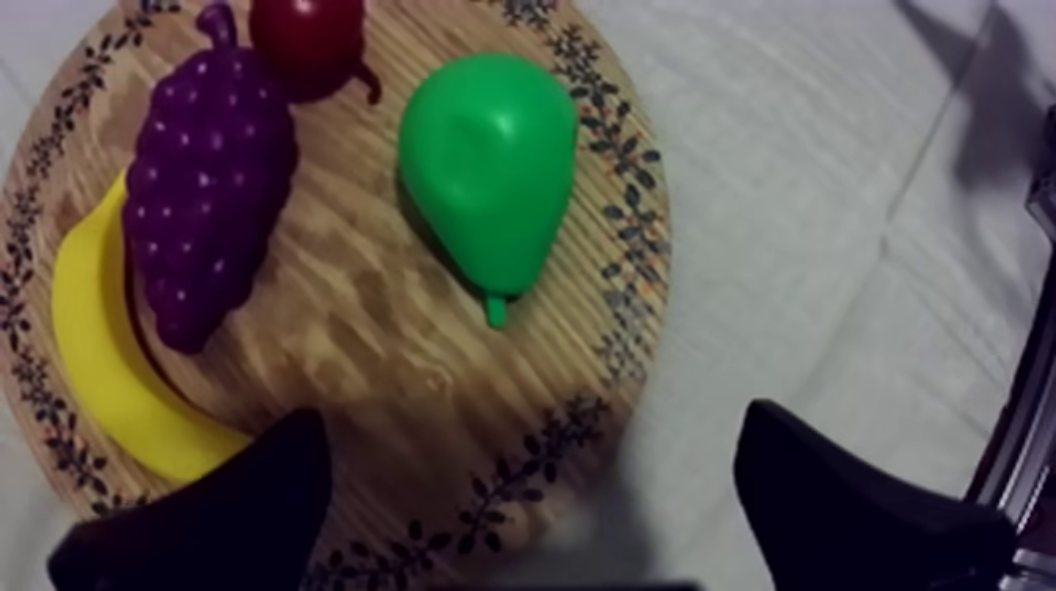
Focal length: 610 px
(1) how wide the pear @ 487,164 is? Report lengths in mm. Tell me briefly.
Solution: Side to side, the width of the pear @ 487,164 is about 62 mm.
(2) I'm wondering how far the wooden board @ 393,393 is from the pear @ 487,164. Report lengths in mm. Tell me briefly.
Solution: distance from the pear @ 487,164 to the wooden board @ 393,393 is roughly 104 mm
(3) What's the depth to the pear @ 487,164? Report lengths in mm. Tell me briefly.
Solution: Measured from the camera, the pear @ 487,164 is 197 mm away.
